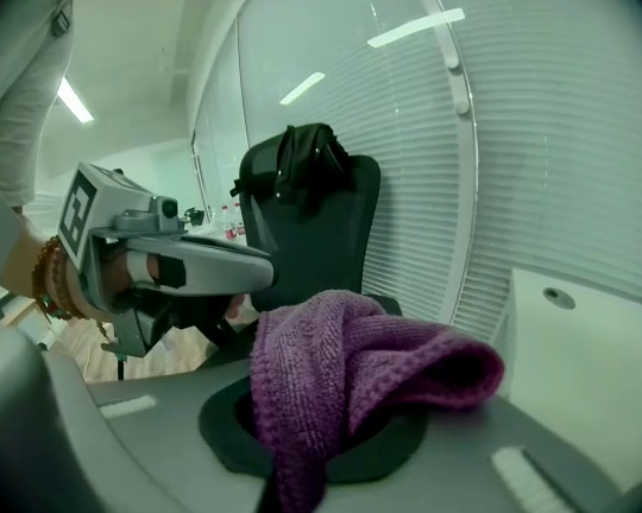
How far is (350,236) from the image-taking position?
1.661ft

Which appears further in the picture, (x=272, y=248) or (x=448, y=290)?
(x=272, y=248)

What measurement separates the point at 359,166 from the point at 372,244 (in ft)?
0.85

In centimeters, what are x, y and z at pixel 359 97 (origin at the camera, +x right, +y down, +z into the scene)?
(11.8, -48.8, 43.8)

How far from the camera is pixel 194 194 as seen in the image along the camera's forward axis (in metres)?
3.17

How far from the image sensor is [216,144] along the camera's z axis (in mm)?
1550

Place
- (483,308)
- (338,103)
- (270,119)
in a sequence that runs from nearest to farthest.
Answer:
(483,308) < (338,103) < (270,119)

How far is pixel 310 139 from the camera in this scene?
1.388 ft

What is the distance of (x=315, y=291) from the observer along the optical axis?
0.58 metres

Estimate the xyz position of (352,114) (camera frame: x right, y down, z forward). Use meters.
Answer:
(0.100, -0.454, 0.481)

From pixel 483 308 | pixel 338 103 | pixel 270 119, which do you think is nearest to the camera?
pixel 483 308

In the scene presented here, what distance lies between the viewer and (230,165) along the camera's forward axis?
1.41 m

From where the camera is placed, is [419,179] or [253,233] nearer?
[419,179]

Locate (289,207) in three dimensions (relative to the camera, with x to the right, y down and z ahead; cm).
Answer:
(-10.5, -16.5, 58.2)

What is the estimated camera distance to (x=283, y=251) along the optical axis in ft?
2.01

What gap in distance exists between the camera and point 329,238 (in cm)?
53.5

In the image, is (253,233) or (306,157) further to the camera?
(253,233)

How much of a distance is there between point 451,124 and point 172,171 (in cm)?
434.8

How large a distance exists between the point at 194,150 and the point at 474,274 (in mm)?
4466

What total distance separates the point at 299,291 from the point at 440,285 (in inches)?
17.68

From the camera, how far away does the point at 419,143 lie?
1.250 feet

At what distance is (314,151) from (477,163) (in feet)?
1.27

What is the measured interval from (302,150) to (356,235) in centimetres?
27.9
